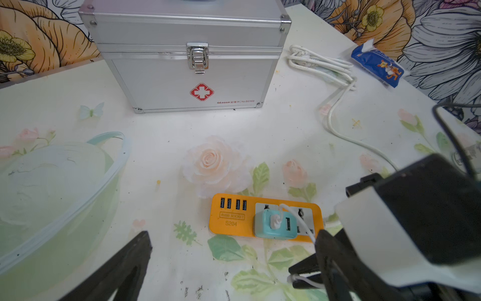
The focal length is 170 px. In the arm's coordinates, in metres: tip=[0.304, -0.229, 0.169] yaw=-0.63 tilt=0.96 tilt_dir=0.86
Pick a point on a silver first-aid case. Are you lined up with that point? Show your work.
Silver first-aid case: at (191, 54)
Where the gripper would land, going straight down: (223, 241)
Gap right in the picture ≈ -0.055 m
Gap up in the picture ≈ 0.211 m
Picture right, in the arm's axes = (cos(yaw), sin(yaw)) = (cos(-0.63), sin(-0.63)) = (0.808, -0.589)
Picture up, in the arm's axes = (-sin(yaw), cos(yaw)) = (0.589, 0.808)
Move = gap right × picture right + gap up × picture up = -0.055 × (0.808, -0.589) + 0.211 × (0.589, 0.808) = (0.080, 0.203) m
Goal = tip + move = (0.304, -0.229) + (0.080, 0.203) = (0.384, -0.026) m
Distance to move = √(0.080² + 0.203²) = 0.218 m
Lined up (within 0.02 m)? 0.218 ≥ 0.02, so no
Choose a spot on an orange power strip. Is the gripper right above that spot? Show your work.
Orange power strip: at (234, 209)
Where the gripper would land, going straight down: (223, 241)
Gap right in the picture ≈ 0.013 m
Gap up in the picture ≈ 0.037 m
Picture right, in the arm's axes = (cos(yaw), sin(yaw)) = (cos(-0.63), sin(-0.63)) = (0.808, -0.589)
Picture up, in the arm's axes = (-sin(yaw), cos(yaw)) = (0.589, 0.808)
Move = gap right × picture right + gap up × picture up = 0.013 × (0.808, -0.589) + 0.037 × (0.589, 0.808) = (0.032, 0.022) m
Goal = tip + move = (0.304, -0.229) + (0.032, 0.022) = (0.336, -0.207) m
Distance to move = √(0.032² + 0.022²) = 0.039 m
Lined up (within 0.02 m)? 0.039 ≥ 0.02, so no
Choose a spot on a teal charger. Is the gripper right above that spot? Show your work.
Teal charger: at (286, 232)
Where the gripper would land, going straight down: (223, 241)
Gap right in the picture ≈ 0.068 m
Gap up in the picture ≈ 0.007 m
Picture right, in the arm's axes = (cos(yaw), sin(yaw)) = (cos(-0.63), sin(-0.63)) = (0.808, -0.589)
Picture up, in the arm's axes = (-sin(yaw), cos(yaw)) = (0.589, 0.808)
Move = gap right × picture right + gap up × picture up = 0.068 × (0.808, -0.589) + 0.007 × (0.589, 0.808) = (0.059, -0.034) m
Goal = tip + move = (0.304, -0.229) + (0.059, -0.034) = (0.363, -0.263) m
Distance to move = √(0.059² + (-0.034)²) = 0.068 m
Lined up (within 0.02 m)? 0.068 ≥ 0.02, so no
